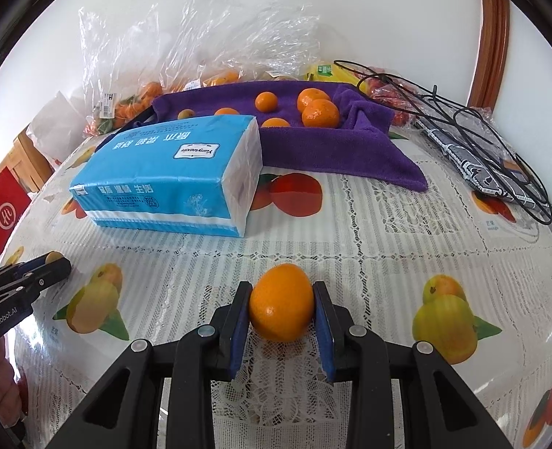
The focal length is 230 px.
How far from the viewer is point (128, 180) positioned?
12.1 centimetres

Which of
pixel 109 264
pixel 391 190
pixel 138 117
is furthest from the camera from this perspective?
pixel 138 117

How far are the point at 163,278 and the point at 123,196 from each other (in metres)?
0.06

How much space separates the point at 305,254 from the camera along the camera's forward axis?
14.4cm

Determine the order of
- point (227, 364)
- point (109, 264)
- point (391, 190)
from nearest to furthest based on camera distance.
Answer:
point (227, 364) < point (109, 264) < point (391, 190)

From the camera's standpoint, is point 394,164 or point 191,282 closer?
point 191,282

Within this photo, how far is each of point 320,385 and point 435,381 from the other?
0.06 meters

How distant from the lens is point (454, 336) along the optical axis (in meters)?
0.09

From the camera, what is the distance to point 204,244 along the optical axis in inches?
6.03

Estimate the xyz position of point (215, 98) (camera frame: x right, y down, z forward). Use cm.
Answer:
(-10.7, -22.0, 34.1)

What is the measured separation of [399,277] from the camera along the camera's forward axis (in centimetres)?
12.7

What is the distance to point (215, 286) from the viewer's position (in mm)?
132

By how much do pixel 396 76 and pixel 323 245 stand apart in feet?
1.23

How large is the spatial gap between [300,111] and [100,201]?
25.2cm

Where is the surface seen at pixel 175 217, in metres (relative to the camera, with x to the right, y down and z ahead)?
(-0.068, -0.005, 0.142)

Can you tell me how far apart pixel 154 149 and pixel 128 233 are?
0.261 feet

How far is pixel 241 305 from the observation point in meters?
0.09

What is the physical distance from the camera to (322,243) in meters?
0.15

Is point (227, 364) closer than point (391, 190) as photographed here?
Yes

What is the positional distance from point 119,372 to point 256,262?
104mm

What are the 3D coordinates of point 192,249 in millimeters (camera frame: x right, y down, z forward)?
(-59, 18, 150)

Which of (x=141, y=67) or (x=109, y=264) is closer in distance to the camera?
(x=109, y=264)

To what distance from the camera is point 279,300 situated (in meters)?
0.10
